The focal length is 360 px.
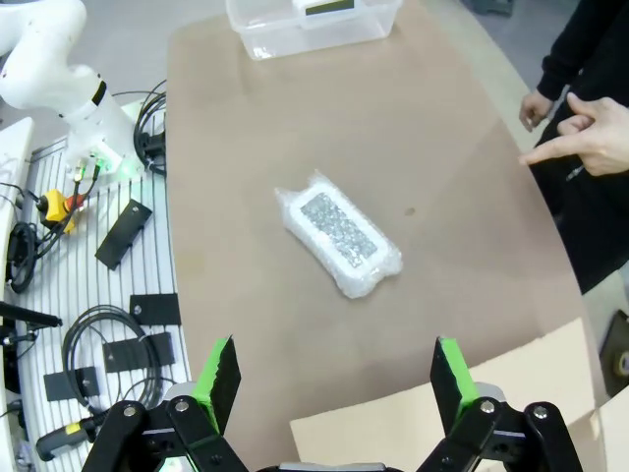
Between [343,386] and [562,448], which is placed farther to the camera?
[343,386]

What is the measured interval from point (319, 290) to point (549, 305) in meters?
0.35

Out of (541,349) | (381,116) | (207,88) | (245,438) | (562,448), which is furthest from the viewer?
(207,88)

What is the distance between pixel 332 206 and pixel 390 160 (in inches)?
5.84

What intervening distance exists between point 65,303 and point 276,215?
0.54 meters

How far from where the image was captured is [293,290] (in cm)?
47.9

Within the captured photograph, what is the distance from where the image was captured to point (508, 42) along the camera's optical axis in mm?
1791

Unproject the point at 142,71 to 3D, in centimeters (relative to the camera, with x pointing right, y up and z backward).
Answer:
(-107.3, 107.8, -185.4)

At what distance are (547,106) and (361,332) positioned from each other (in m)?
0.62

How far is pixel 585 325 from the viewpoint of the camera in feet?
1.41

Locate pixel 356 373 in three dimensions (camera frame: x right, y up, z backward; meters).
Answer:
(0.054, -0.166, -0.437)

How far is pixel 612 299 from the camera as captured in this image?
1.23 metres

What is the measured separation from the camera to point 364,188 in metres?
0.53

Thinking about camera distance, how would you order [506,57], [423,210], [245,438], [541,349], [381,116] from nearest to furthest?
[541,349] < [245,438] < [423,210] < [381,116] < [506,57]

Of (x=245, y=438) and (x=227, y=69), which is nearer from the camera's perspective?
(x=245, y=438)

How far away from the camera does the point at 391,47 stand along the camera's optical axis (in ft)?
2.06

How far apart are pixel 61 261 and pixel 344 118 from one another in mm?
687

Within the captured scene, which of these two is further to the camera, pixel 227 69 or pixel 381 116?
pixel 227 69

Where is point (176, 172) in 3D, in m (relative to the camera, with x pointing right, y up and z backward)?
(-0.229, 0.119, -0.554)

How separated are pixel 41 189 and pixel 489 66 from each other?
221.1 cm

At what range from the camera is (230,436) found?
0.42 meters

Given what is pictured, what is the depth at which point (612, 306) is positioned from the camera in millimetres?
1222

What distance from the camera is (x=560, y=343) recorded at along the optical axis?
31.6 cm
